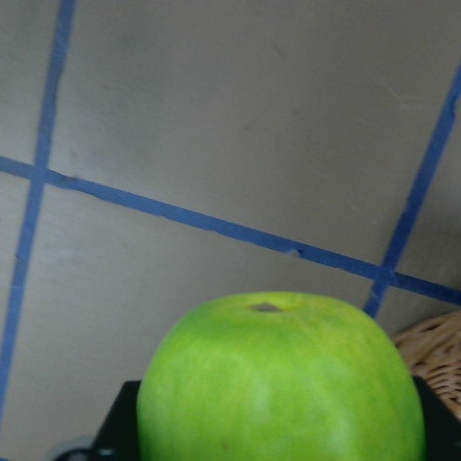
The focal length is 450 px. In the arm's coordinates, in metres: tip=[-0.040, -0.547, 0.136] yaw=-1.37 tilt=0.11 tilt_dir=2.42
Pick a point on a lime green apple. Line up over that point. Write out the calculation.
Lime green apple: at (272, 375)
Going straight down, the gripper lands at: (273, 279)
Offset right in the picture ~ 0.001 m
Offset up in the picture ~ 0.018 m (measured in the arm's xy plane; from this camera angle, the point appears below the landing spot)
Picture right, in the arm's axes = (cos(yaw), sin(yaw)) = (cos(-1.37), sin(-1.37)) = (0.199, -0.980)
Picture up, in the arm's axes = (-sin(yaw), cos(yaw)) = (0.980, 0.199)
Move = offset right * picture right + offset up * picture up = 0.001 * (0.199, -0.980) + 0.018 * (0.980, 0.199) = (0.018, 0.003) m
Target = tip + move = (-0.040, -0.547) + (0.018, 0.003) = (-0.022, -0.544) m
Distance to move = sqrt(0.018**2 + 0.003**2) = 0.018 m
Lined up already (within 0.02 m)? 0.018 < 0.02, so yes
